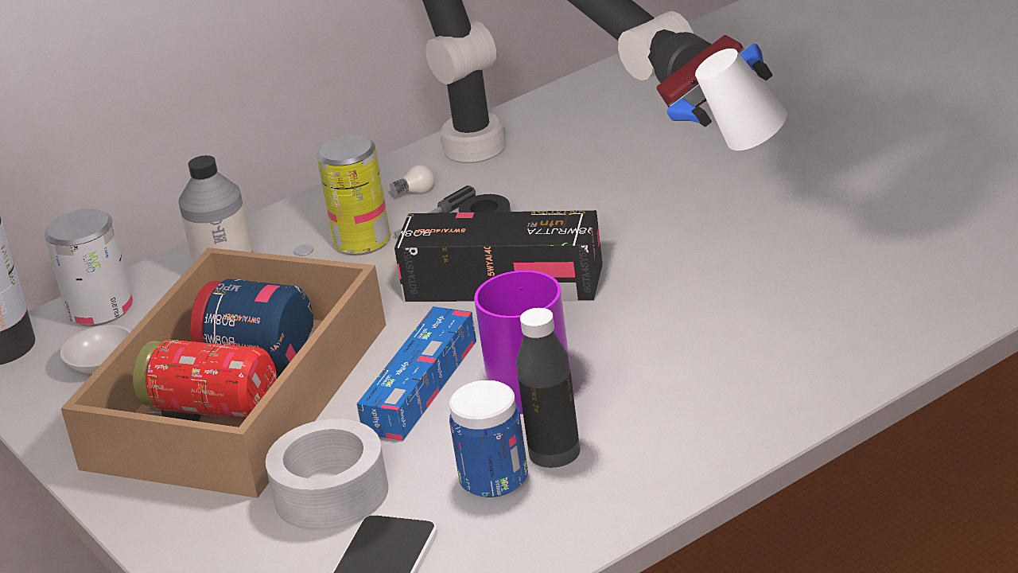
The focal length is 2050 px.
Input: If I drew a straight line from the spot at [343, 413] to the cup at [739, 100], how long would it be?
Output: 0.50 meters
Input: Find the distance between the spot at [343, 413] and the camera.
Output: 2.04 meters
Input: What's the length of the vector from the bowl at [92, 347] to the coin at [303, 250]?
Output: 0.27 meters
